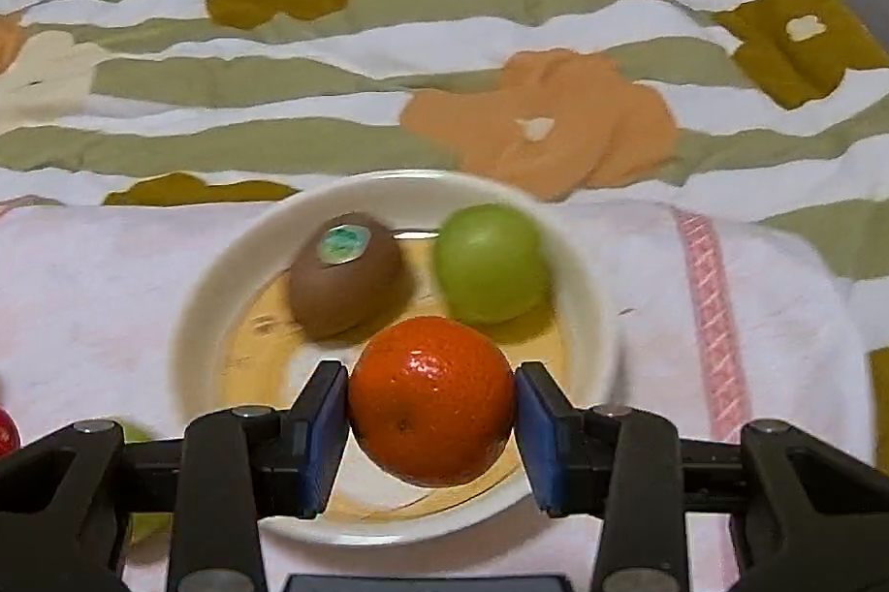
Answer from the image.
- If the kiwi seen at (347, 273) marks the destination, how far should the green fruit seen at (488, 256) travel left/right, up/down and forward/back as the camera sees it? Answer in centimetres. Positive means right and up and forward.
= (-6.2, -0.9, 1.4)
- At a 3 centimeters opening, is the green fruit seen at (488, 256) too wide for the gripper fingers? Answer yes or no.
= Yes
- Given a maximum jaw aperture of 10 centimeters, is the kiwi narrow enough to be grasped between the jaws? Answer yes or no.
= Yes
